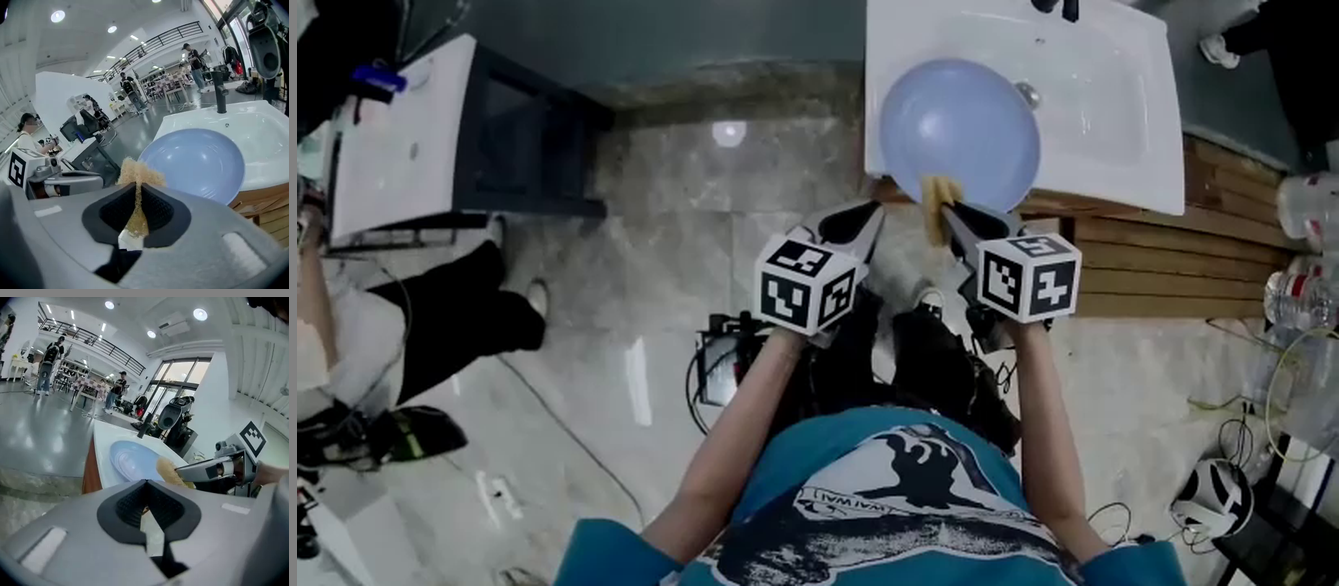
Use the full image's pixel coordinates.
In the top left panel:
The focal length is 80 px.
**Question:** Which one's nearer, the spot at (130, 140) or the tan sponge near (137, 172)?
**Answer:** The tan sponge near (137, 172).

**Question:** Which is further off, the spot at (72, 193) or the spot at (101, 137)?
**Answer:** The spot at (101, 137).

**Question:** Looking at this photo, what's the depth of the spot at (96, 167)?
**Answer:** Approximately 1.03 m.

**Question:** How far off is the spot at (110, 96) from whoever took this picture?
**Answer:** Approximately 4.13 m.

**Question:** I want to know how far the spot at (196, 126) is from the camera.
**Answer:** Approximately 0.32 m.

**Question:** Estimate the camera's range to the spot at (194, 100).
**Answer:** Approximately 1.79 m.

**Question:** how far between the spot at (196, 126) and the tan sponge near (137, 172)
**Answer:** Approximately 0.31 m.

